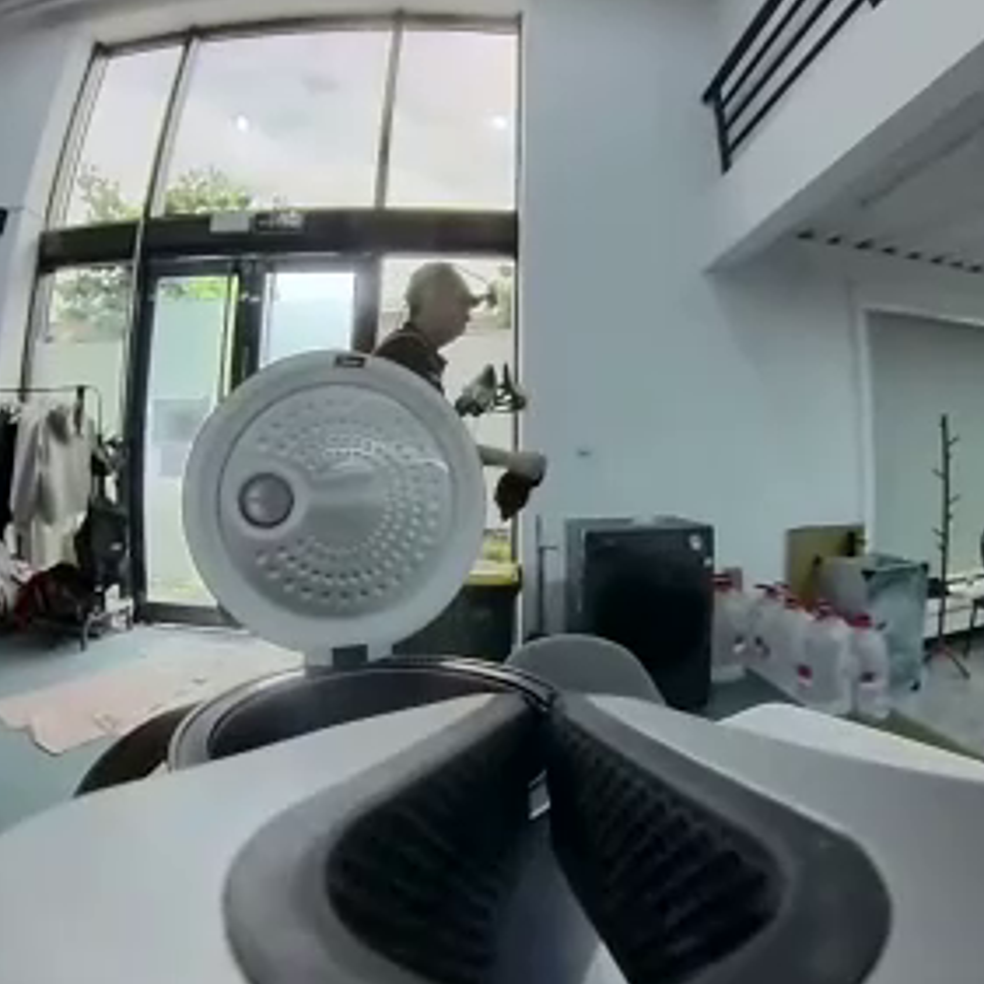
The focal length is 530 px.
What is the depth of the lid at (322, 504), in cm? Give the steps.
Real size ~ 28.7 cm
Endpoints: (183, 504), (484, 504)
Size in pixels = 484 - 183 = 301 px
Distance = focal length * real size / size in pixels = 530 * 28.7 / 301 = 50.5 cm
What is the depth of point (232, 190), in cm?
348.2
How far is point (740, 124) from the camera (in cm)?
325.8
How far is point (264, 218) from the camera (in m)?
3.40
